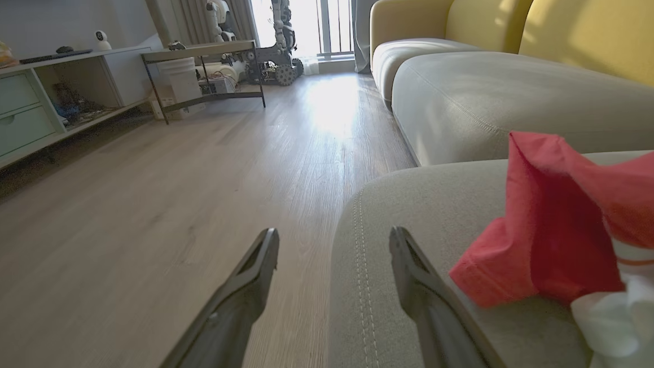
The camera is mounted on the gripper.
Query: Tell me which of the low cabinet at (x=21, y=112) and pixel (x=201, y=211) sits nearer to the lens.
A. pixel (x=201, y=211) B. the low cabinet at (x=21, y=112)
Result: A.
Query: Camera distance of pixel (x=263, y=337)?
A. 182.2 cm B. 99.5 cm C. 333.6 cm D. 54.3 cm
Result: D.
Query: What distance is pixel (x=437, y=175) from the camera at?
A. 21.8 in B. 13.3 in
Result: B.
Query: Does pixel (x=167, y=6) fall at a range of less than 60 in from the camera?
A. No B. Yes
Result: A.
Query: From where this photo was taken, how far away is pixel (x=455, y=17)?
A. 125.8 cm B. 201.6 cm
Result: B.
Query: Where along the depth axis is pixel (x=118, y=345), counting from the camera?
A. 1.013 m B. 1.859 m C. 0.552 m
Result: C.
